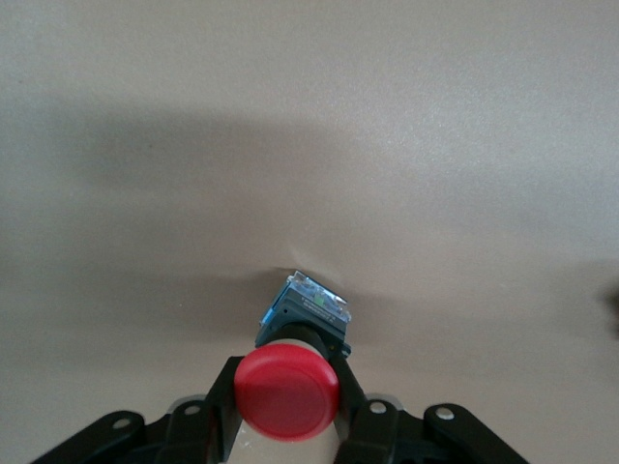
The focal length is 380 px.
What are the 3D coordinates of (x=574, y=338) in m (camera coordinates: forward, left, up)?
(0.220, -0.155, -0.061)

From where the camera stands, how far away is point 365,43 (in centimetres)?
17.3

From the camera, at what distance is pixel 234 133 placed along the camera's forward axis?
0.598 feet

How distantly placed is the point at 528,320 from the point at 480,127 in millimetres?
115

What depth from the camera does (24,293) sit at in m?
0.201

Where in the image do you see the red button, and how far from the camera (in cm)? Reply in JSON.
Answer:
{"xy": [286, 393], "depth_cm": 13.0}

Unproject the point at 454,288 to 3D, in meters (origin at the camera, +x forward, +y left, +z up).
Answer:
(0.208, -0.079, -0.029)

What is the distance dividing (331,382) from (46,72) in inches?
7.33

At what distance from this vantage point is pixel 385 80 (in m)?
0.178

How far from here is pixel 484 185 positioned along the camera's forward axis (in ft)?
0.633

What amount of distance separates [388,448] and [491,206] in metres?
0.145

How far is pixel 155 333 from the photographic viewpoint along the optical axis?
0.690 feet

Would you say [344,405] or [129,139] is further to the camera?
[129,139]

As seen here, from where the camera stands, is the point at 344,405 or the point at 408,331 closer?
the point at 344,405

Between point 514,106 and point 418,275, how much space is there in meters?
0.098

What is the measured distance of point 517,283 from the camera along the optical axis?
0.209 meters

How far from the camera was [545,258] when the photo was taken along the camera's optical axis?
0.205 metres

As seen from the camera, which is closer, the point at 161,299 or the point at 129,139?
the point at 129,139
